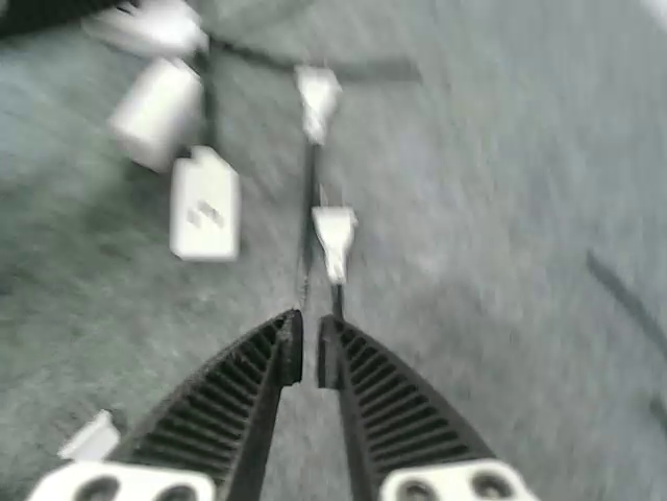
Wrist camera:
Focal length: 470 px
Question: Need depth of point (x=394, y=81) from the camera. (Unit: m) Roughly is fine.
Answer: 0.30

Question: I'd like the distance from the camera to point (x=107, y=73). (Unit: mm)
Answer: 258

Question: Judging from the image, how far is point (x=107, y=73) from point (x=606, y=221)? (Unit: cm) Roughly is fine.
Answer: 33

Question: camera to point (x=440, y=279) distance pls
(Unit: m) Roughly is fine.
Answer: 0.28

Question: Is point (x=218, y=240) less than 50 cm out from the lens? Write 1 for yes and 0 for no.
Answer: 1

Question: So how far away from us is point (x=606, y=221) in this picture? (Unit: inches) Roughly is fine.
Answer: 13

